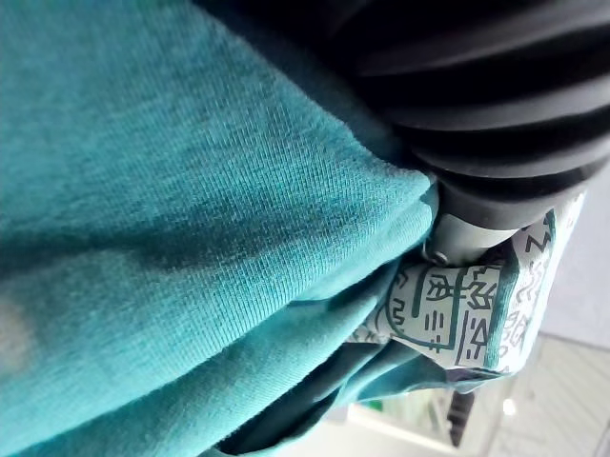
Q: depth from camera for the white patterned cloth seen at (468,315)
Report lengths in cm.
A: 8.0 cm
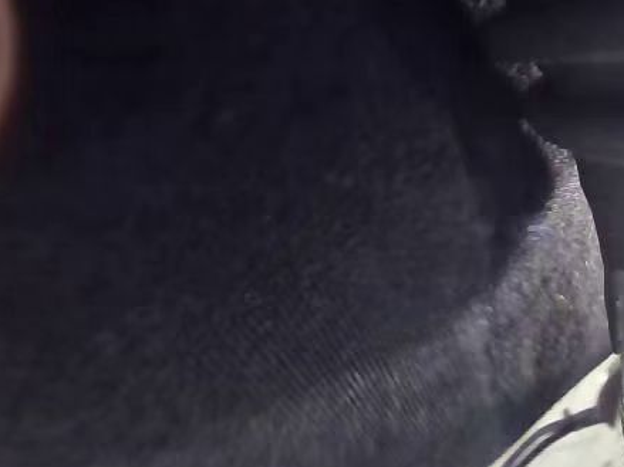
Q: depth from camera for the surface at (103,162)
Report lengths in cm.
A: 8.3 cm
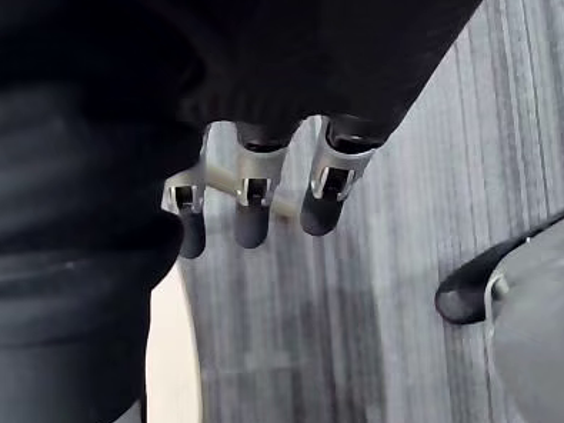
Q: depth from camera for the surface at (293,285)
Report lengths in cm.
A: 64.7 cm
